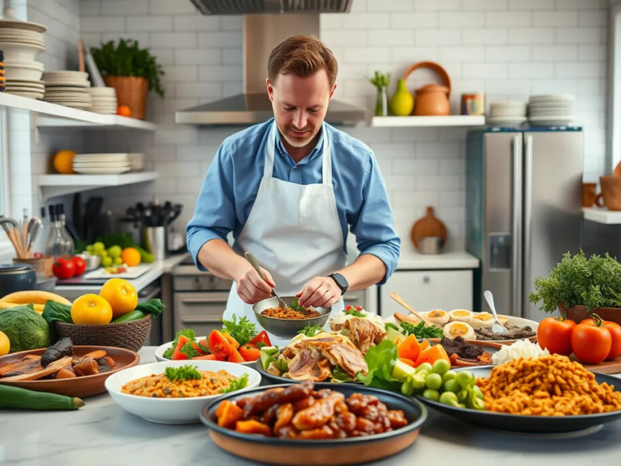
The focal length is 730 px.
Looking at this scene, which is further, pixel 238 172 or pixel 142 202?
pixel 142 202

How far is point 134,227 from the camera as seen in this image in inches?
211

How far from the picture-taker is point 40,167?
14.9ft

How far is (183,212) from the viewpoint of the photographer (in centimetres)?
559

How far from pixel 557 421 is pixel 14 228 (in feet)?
10.5

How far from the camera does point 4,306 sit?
2340mm

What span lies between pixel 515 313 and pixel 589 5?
2387mm

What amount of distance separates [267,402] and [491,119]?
4214mm

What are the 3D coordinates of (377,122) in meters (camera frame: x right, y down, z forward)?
(0.47, -0.78, 5.13)

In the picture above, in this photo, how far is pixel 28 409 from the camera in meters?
1.73

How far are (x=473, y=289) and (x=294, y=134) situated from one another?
301cm

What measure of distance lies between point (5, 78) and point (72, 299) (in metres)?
1.40

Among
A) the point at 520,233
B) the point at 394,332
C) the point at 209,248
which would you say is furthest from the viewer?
the point at 520,233

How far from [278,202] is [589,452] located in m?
1.65

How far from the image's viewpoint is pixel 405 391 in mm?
1568

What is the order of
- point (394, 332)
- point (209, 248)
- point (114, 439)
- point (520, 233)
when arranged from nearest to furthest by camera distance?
1. point (114, 439)
2. point (394, 332)
3. point (209, 248)
4. point (520, 233)

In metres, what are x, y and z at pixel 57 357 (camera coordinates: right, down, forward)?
(-0.65, 0.32, 1.87)

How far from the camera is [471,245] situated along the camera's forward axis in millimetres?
5367

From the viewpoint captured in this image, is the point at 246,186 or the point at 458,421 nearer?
the point at 458,421

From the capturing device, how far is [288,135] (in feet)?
8.36

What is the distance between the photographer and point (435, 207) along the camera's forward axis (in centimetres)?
559

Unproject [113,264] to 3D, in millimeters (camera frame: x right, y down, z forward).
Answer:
(-1267, 202, 4657)

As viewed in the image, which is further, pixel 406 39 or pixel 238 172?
pixel 406 39
